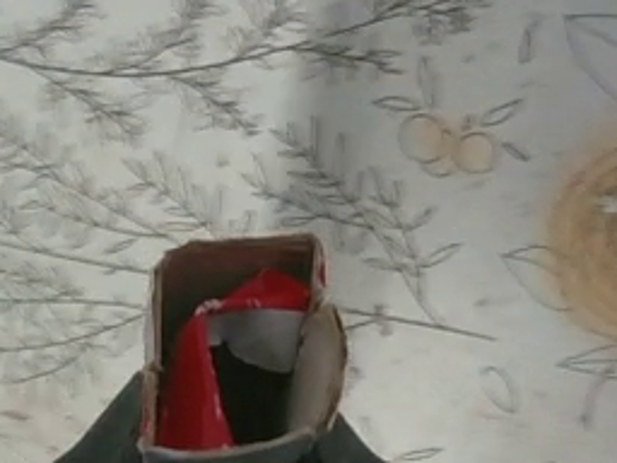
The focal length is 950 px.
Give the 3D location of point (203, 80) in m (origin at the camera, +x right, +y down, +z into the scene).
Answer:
(-0.022, -0.031, 0.198)

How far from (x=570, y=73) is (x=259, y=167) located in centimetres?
6.4

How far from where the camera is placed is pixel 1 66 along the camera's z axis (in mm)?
212

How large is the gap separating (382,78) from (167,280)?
8.8 cm

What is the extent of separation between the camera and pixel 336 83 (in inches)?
7.49

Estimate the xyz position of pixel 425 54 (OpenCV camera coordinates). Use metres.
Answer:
(0.022, -0.034, 0.184)

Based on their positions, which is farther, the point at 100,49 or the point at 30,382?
the point at 30,382

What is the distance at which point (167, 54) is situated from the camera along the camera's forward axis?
7.84 inches

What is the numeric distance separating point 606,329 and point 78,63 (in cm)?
12.3

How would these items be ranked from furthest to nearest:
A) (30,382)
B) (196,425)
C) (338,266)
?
(30,382), (338,266), (196,425)

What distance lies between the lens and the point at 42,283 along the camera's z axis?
0.736 feet

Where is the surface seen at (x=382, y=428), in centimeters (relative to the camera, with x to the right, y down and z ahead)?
(1.6, 4.3, 20.8)

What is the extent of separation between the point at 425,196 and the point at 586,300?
0.037 meters

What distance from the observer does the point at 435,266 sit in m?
0.195

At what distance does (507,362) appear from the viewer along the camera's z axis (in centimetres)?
19.6

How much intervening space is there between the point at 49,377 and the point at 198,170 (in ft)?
0.231

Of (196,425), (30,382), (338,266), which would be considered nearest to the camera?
(196,425)

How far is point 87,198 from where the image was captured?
0.214m

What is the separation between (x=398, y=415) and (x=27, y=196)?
99 mm

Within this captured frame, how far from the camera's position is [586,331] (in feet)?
0.621

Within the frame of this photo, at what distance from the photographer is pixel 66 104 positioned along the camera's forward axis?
209mm

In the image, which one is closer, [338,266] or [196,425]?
[196,425]
